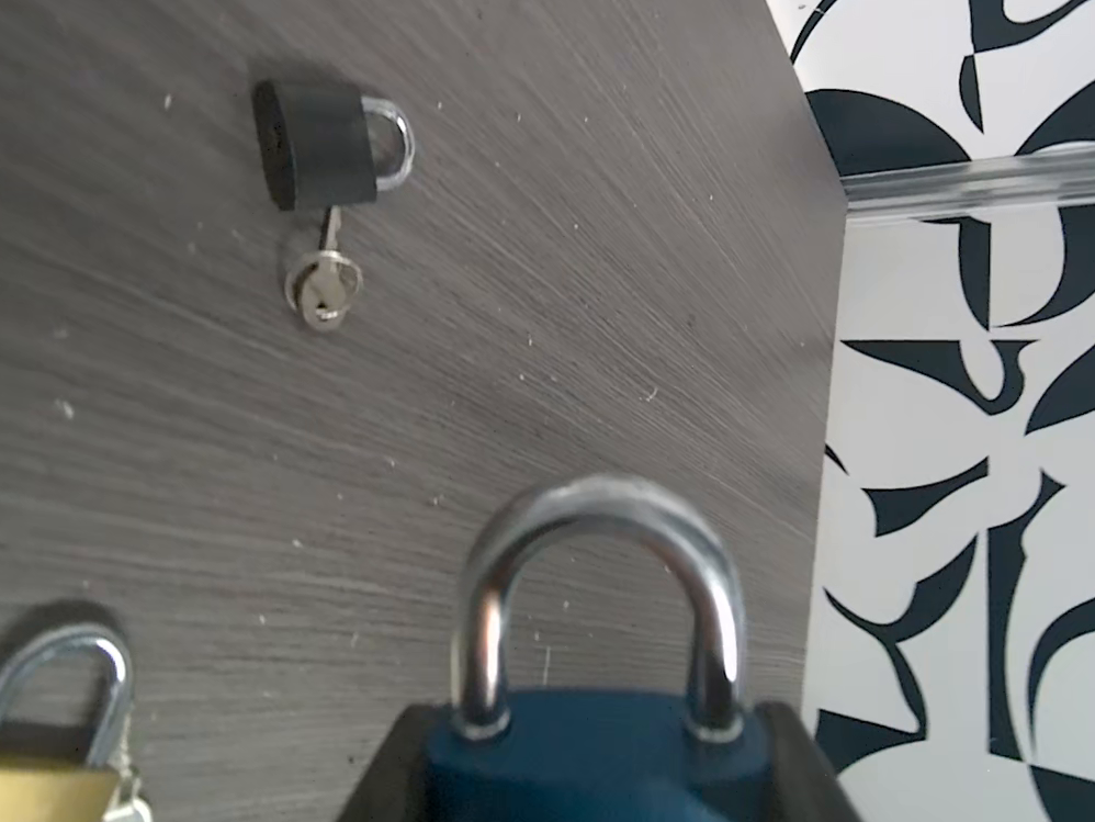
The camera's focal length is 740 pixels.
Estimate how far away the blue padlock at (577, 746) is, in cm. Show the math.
Actual span ≈ 3.8 cm
Opposite edges: (428, 745), (769, 748)
Span in pixels = √((769 − 428)² + (748 − 745)²) = 341 px
Depth = focal length × actual span ÷ span in pixels = 740 × 3.8 ÷ 341 = 8.2 cm
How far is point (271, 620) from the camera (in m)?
0.20
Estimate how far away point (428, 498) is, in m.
0.25
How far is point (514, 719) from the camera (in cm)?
8.4
